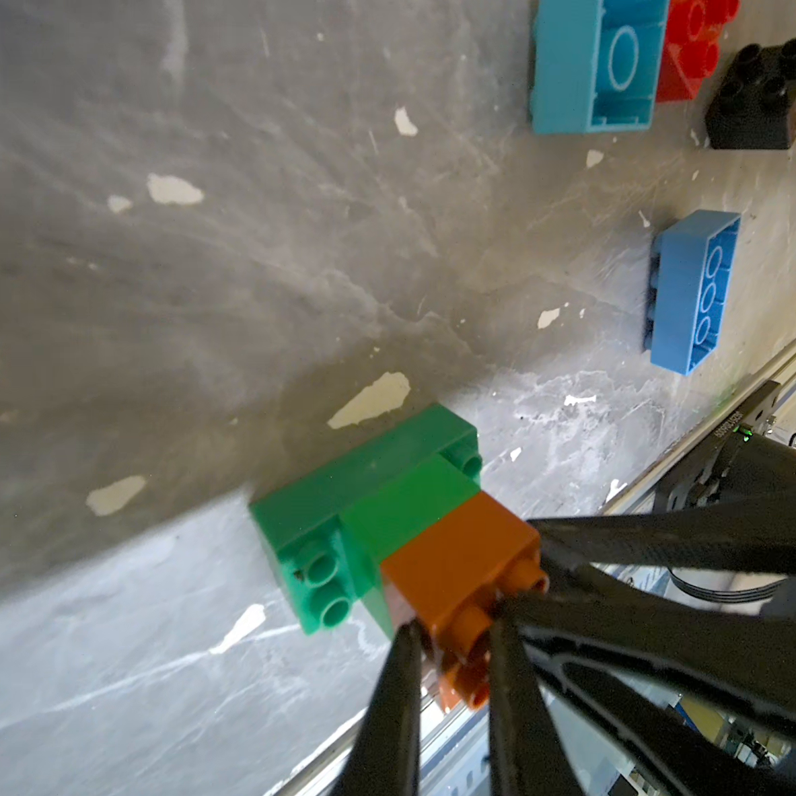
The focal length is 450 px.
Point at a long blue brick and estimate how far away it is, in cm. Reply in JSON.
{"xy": [692, 294], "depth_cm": 19.6}
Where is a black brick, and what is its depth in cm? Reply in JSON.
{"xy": [763, 92], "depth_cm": 17.7}
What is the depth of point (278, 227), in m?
0.097
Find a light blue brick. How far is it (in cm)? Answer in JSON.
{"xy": [591, 62], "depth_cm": 11.0}
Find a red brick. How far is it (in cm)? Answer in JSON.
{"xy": [692, 48], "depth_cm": 13.8}
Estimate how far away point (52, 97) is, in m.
0.069
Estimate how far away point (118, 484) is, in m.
0.094
